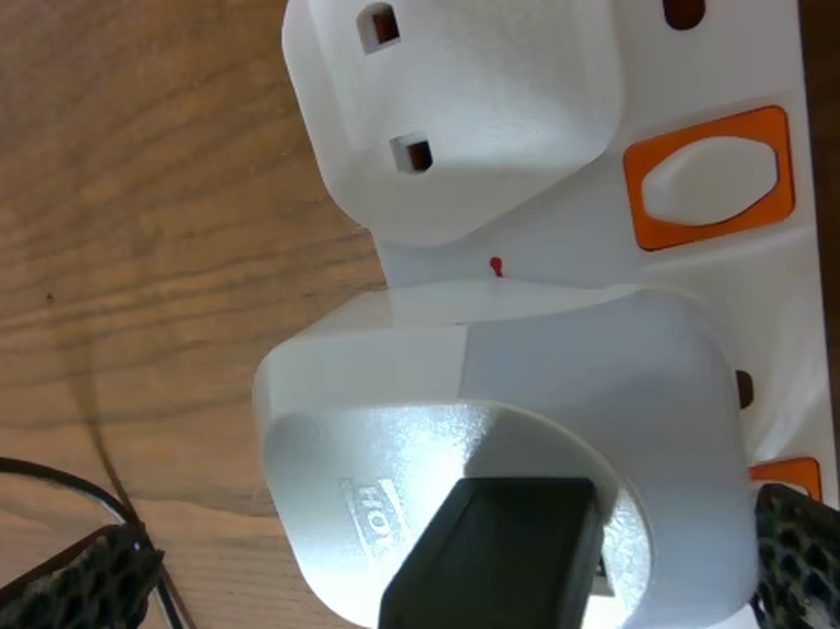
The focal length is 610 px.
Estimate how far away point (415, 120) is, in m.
0.089
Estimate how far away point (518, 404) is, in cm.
6.8
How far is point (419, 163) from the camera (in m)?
0.096
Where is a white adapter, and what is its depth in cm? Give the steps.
Location: (560, 139)
Edge pixels: (299, 335), (822, 335)
Span in pixels = 822 − 299 = 523 px
True span ≈ 7.6 cm
Distance = focal length × true span / span in pixels = 610 × 7.6 / 523 = 8.9 cm
